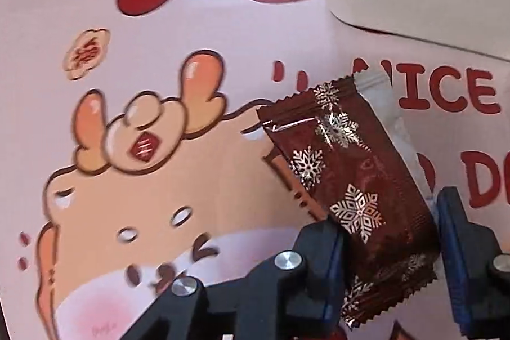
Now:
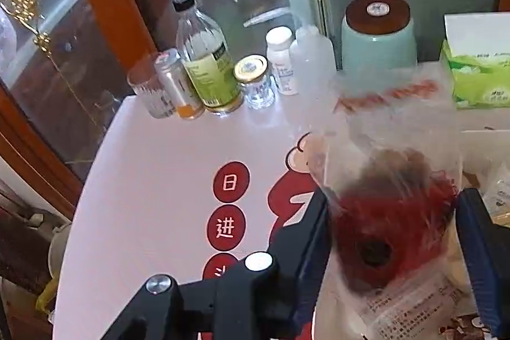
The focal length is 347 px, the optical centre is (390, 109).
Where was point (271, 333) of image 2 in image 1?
on the gripper
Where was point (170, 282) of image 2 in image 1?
on the gripper
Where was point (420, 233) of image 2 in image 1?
moved
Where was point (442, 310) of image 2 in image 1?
out of view
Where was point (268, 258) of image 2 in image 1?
on the gripper
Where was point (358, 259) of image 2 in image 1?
moved
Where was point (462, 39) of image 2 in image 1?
out of view
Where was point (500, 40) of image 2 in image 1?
out of view
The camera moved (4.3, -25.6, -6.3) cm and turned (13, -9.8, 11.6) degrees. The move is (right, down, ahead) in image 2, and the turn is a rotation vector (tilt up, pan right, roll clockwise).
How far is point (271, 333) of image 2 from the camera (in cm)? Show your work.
In image 1: it moves with the camera, so can't triangulate
Estimated depth ≈ 6.4 cm
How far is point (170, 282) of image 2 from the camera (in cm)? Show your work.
In image 1: it moves with the camera, so can't triangulate
Estimated depth ≈ 6.3 cm
